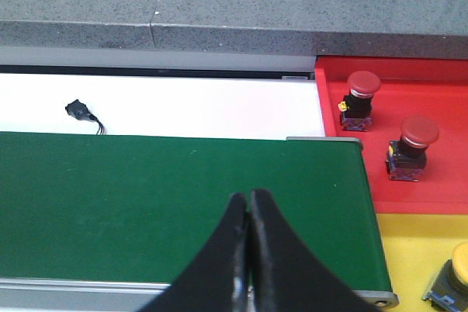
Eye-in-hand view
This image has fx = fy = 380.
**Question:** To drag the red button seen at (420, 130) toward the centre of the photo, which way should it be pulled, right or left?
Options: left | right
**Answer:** left

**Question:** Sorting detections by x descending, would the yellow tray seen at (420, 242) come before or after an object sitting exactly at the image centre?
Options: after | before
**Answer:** before

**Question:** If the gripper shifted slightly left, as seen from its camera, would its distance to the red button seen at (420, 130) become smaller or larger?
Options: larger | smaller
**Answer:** larger

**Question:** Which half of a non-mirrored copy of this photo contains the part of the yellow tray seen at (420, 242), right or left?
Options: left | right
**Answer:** right

